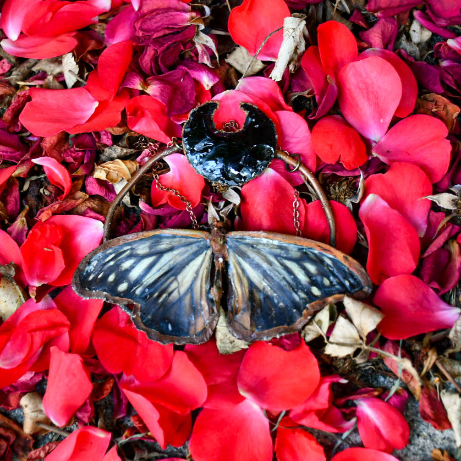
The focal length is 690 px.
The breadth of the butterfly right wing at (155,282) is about 4 centimeters.
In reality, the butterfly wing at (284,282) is 3 centimeters wide.
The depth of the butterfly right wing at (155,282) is 24 centimeters.
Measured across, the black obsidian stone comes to 3 centimeters.
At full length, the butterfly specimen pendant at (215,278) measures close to 10 centimeters.
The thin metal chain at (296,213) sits 25 centimeters from the camera.
